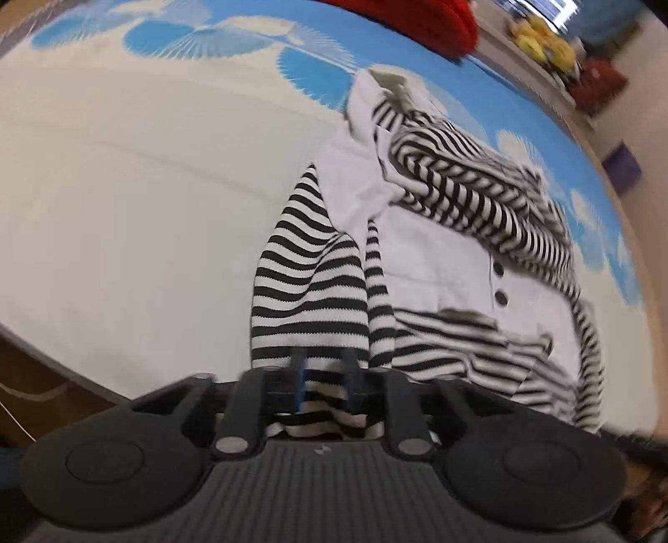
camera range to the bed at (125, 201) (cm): 22.1
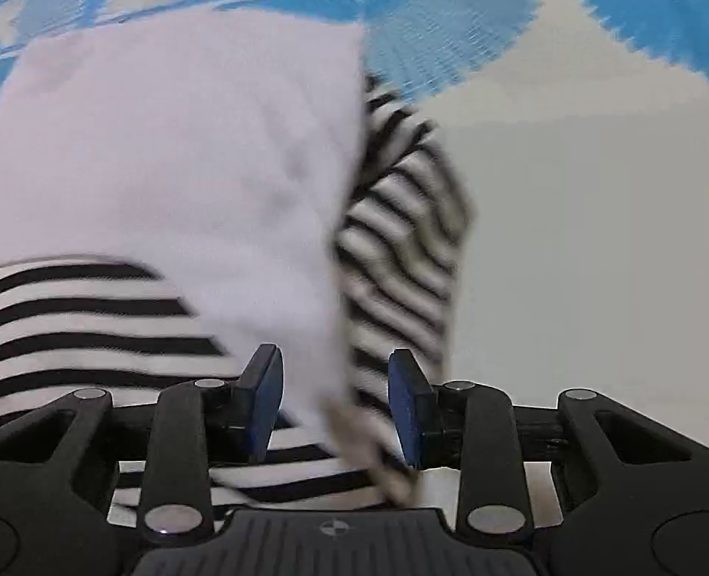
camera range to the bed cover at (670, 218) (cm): 25.4
